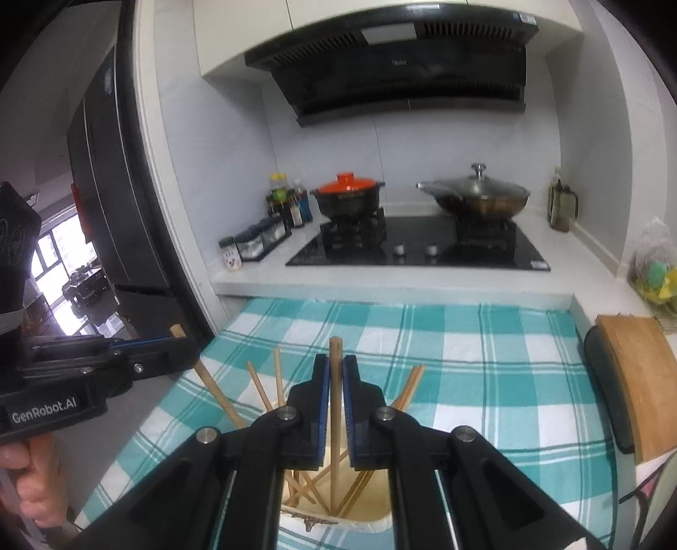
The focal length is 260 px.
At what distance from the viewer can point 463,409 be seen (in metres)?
0.332

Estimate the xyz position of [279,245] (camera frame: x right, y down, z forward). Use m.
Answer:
(-0.199, -0.174, 0.931)

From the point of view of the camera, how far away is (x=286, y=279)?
27.20 inches

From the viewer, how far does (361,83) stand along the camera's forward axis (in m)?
0.659

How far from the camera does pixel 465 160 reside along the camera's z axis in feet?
2.648

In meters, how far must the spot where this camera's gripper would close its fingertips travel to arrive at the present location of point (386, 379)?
0.323

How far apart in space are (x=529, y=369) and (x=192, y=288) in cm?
89.0

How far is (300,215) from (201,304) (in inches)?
21.46

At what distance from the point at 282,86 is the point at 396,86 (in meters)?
0.401

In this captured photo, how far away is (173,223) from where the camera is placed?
62.1 cm

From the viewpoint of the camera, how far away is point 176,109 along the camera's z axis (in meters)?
0.537

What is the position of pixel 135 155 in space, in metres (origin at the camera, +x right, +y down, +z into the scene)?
(-0.590, -0.409, 0.520)

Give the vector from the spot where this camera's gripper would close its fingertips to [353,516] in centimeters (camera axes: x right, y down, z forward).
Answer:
(2.3, 23.3, 9.7)

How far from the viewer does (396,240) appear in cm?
77.5

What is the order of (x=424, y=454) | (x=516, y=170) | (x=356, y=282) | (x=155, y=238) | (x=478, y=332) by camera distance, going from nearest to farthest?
(x=424, y=454) < (x=478, y=332) < (x=356, y=282) < (x=155, y=238) < (x=516, y=170)

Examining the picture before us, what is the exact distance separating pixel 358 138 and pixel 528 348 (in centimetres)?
93.0

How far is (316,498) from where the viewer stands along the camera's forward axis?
252mm

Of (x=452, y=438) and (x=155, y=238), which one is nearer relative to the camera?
(x=452, y=438)

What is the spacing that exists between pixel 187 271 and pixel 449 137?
1028mm

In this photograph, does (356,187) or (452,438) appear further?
(356,187)

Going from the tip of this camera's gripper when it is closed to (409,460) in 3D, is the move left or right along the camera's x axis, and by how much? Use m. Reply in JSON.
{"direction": "right", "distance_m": 0.020}

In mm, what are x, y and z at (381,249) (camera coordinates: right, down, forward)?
(137, -123, 727)

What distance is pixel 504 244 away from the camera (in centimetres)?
61.7

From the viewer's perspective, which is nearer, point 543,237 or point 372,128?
point 543,237

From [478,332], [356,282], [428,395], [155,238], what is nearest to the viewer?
[428,395]

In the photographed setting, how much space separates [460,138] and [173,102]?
0.997 metres

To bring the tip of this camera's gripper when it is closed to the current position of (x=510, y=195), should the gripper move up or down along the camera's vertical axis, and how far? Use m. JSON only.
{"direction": "up", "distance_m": 0.289}
